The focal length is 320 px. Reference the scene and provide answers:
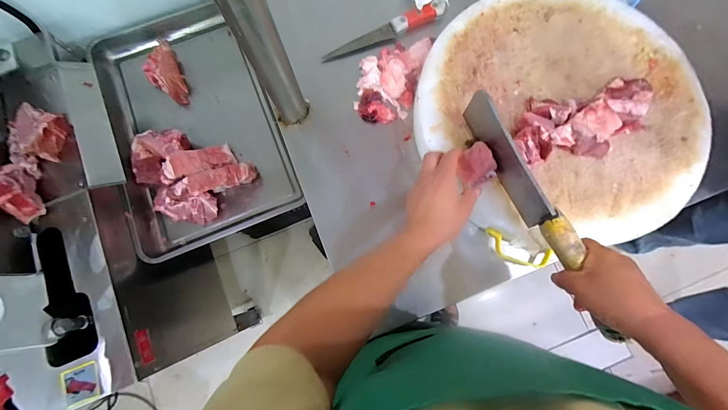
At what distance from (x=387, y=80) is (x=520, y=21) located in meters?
0.252

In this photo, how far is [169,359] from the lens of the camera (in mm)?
676

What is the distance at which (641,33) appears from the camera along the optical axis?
552 mm

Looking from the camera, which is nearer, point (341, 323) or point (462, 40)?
point (341, 323)

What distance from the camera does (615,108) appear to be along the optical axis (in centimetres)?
51.4

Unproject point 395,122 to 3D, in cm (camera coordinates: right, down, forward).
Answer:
(5.8, -14.9, 58.0)

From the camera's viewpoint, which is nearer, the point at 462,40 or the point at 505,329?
the point at 462,40

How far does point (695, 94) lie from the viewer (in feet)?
1.721

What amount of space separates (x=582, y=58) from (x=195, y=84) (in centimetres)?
86.3

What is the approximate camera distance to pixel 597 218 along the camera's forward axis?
0.486 meters

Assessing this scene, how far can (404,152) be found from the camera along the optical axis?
1.901 feet

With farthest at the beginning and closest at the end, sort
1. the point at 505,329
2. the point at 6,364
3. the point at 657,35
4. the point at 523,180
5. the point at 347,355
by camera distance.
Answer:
the point at 505,329 → the point at 657,35 → the point at 6,364 → the point at 523,180 → the point at 347,355

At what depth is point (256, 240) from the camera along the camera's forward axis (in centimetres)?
132.4

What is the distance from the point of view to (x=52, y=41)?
716 millimetres

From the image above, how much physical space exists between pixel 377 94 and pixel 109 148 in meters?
0.586

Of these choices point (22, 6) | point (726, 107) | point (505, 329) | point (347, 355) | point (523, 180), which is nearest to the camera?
point (347, 355)

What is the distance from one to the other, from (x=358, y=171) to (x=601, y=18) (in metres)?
0.507

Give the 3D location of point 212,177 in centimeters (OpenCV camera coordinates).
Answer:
(-32.9, -5.9, 69.3)

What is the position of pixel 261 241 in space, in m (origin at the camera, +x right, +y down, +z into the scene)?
(-0.430, 0.154, 1.337)

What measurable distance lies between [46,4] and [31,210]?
1.620 ft

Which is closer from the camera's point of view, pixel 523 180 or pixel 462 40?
pixel 523 180

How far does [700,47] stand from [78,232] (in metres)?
1.274

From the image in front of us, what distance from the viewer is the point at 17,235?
578 millimetres
